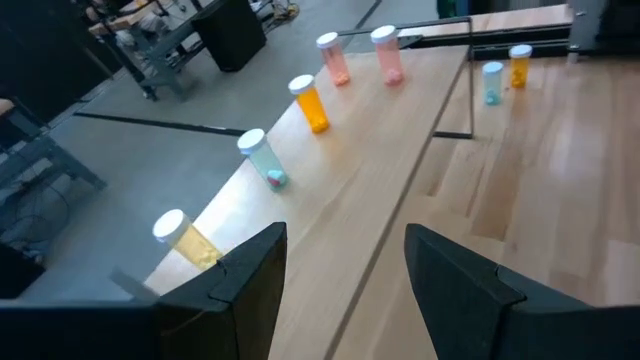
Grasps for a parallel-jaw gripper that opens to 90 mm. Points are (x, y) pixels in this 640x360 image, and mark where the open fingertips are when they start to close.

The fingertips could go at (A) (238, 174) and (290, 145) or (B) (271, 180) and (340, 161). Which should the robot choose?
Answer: A

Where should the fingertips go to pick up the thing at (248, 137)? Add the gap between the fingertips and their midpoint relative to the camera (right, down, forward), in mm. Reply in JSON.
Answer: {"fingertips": [[235, 169], [296, 152]], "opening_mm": 65, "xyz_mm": [-54, -20, 311]}

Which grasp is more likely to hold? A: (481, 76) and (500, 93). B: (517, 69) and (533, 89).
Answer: A

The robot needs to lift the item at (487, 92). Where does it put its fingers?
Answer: [[471, 94], [516, 78]]

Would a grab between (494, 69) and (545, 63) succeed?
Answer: Yes

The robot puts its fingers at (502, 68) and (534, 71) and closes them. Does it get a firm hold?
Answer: Yes

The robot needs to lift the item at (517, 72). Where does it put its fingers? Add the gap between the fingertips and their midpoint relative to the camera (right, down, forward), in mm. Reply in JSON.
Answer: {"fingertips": [[502, 68], [537, 65]], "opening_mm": 46, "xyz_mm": [308, -180, 500]}

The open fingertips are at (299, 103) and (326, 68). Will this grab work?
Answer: No

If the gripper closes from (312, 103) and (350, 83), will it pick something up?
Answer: No

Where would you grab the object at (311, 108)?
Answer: [[291, 114], [331, 96]]

